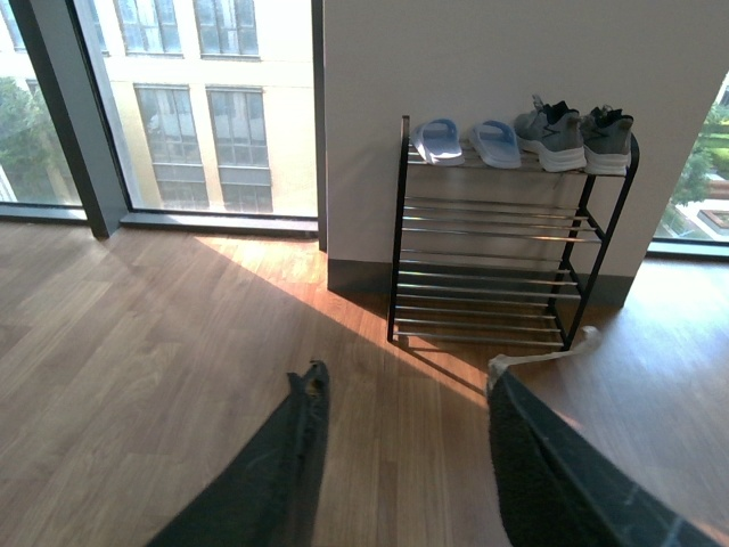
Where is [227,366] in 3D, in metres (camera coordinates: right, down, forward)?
(-0.333, 0.210, 1.105)

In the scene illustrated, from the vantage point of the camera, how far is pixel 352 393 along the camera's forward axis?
1022mm

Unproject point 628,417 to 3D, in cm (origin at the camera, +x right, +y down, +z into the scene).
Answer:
(57.6, 30.0, 98.3)

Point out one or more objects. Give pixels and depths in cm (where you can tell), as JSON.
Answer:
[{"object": "pale-blue slides", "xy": [494, 147], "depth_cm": 95.3}, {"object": "whole shoe rack", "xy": [501, 245]}, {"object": "grey sneakers", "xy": [573, 135], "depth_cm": 85.8}]

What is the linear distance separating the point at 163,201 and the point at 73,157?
320mm

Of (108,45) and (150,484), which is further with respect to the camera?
(108,45)

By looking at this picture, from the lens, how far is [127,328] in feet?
4.01

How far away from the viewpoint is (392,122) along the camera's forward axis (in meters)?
1.04

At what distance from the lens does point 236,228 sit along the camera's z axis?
1.65 metres

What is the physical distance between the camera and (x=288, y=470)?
67 mm

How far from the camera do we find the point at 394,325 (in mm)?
1206

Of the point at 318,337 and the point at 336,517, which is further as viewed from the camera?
the point at 318,337

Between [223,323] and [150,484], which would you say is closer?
[150,484]

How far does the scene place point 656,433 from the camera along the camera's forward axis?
0.95 meters

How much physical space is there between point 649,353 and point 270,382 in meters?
0.96

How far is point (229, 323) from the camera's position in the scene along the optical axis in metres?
1.24

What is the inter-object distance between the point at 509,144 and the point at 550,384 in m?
0.56

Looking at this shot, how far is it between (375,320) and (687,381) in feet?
2.53
